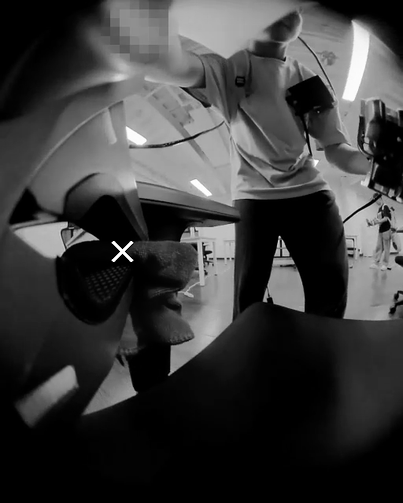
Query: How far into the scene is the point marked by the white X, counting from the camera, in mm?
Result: 82 millimeters
